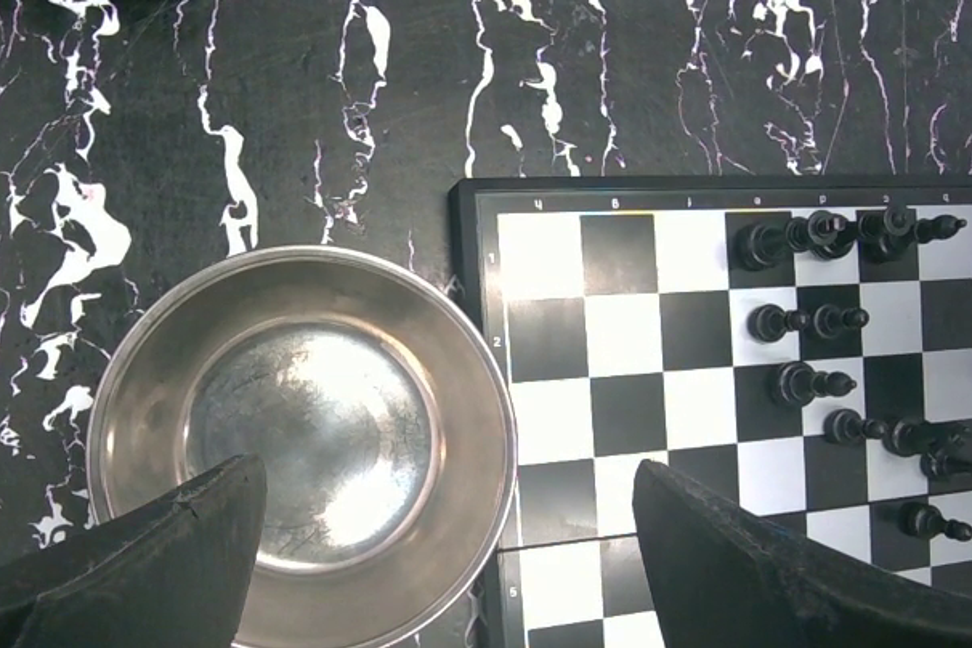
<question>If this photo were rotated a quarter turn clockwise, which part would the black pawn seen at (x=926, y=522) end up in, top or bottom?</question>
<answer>Bottom</answer>
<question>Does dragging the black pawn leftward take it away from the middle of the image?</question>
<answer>No</answer>
